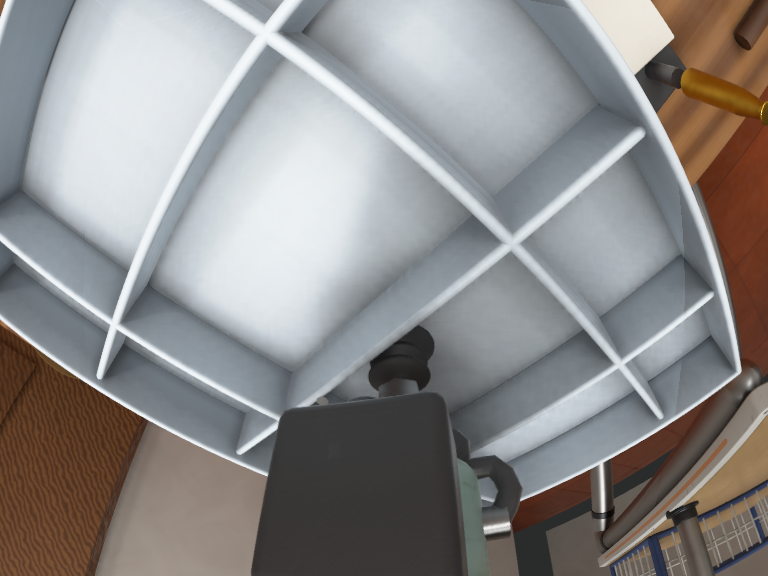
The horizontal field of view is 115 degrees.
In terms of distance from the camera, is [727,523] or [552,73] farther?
[727,523]

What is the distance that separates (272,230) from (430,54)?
6.2cm

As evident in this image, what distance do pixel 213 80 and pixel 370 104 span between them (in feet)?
0.147

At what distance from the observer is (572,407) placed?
15.7 centimetres

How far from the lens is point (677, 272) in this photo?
10.2 centimetres

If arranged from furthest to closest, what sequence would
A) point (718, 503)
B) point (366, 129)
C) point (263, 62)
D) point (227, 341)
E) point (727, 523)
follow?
point (727, 523) → point (718, 503) → point (227, 341) → point (366, 129) → point (263, 62)

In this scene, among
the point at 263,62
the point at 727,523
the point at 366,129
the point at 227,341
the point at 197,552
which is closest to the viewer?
the point at 263,62

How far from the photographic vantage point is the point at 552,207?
0.243 feet

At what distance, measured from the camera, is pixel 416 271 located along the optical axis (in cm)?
10.5

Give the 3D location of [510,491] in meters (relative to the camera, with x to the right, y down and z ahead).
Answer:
(0.030, 0.049, 0.079)

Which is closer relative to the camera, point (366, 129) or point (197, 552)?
point (366, 129)

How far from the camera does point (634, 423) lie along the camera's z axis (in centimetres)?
14.1

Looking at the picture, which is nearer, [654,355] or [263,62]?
[263,62]

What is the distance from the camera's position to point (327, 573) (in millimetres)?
42

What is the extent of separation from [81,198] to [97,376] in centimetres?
6.6

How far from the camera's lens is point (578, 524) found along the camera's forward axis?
3173 mm

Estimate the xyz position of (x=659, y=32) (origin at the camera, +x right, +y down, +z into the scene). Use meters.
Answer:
(0.202, -0.187, 0.184)

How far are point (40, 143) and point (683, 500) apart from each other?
0.625 meters

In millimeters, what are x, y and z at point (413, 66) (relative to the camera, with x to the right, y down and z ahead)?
(7, -50, 76)

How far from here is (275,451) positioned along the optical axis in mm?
61

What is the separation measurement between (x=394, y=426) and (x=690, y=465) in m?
0.492

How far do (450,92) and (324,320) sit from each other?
0.079 meters

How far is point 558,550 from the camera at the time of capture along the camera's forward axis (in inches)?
125.50
